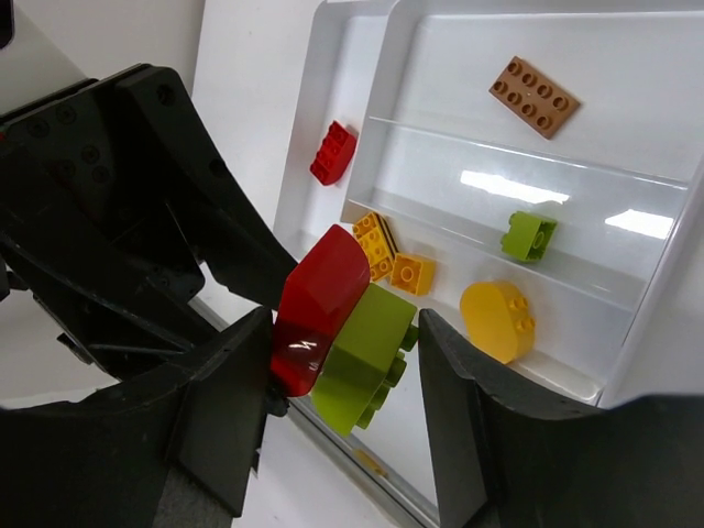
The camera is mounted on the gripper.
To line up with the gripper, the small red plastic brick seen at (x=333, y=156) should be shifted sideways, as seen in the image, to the right.
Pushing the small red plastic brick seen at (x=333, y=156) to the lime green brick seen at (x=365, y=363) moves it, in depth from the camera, closer
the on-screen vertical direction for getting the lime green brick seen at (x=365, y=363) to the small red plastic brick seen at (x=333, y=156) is up
